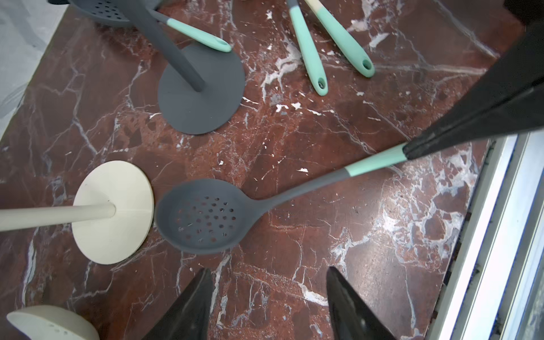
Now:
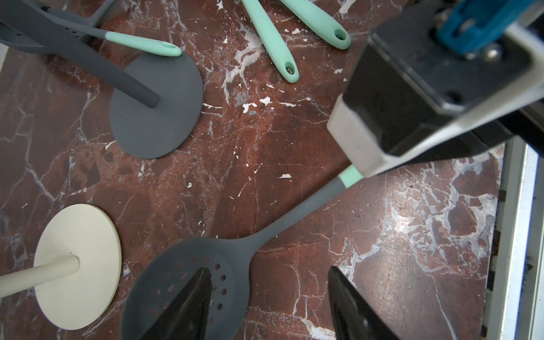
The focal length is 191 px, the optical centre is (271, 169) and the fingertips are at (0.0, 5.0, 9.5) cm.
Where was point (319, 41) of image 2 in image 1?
[349, 66]
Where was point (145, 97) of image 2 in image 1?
[194, 80]
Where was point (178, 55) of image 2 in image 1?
[227, 51]
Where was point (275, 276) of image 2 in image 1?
[282, 248]
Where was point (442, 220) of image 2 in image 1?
[420, 226]
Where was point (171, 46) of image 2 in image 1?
[223, 42]
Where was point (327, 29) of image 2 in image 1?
[356, 57]
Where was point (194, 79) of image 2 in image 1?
[238, 74]
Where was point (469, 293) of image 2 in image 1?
[429, 283]
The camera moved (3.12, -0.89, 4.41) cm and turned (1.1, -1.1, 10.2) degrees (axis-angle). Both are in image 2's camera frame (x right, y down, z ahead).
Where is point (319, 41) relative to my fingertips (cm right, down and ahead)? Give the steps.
Match in image 1: (349, 66)
Lens distortion: small, but non-square pixels can throw off triangulation
Estimated depth ≈ 21.1 cm
Right of the camera ≈ 5.4 cm
Down from the camera ≈ -13.2 cm
Offset = (right, down, depth) - fingertips = (5.4, -13.2, 21.1) - (0.0, 5.0, 9.5) = (5.4, -18.2, 11.6) cm
Between the fingers? no
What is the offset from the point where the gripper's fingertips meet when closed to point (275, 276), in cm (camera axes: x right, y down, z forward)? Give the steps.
Match in image 1: (282, 248)
Lens distortion: small
Without the rotation = (282, 248) rotated by (-1.1, 1.1, -10.2) degrees = (300, 249)
Parallax in y = 249 - 276 = -27 px
Pixels from centre = 249 - 169 = 80 px
Depth = (focal length · move down - pixels from centre · move ahead) / parallax = (191 · (-0.89) - 80 · 4.41) / (-27) = (-169.99 - 352.8) / (-27) = -522.79 / (-27) = 19.4 cm
Right of the camera ≈ 0.4 cm
Down from the camera ≈ 10.3 cm
Offset = (right, down, depth) - fingertips = (0.4, 10.3, 19.4) - (0.0, 5.0, 9.5) = (0.4, 5.3, 9.9) cm
Between the fingers? no
